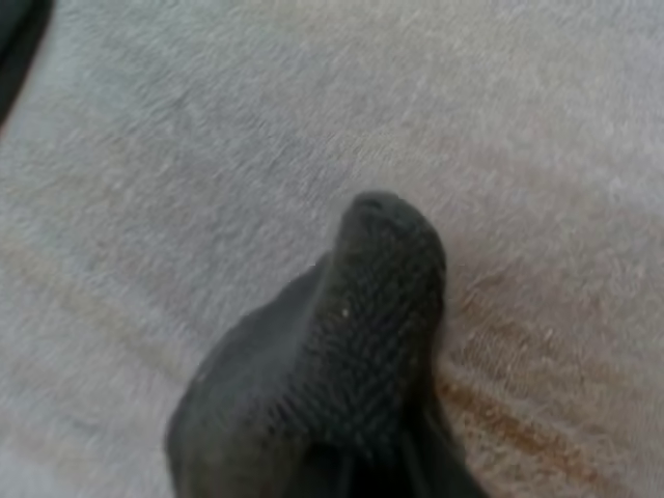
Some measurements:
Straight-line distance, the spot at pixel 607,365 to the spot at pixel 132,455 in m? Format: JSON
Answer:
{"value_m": 0.264}
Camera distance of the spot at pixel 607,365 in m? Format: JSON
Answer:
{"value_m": 0.340}
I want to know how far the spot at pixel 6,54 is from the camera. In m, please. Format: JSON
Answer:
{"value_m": 0.402}
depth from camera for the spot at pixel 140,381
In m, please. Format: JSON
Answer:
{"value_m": 0.363}
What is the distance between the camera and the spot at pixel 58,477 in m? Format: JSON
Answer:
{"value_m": 0.356}
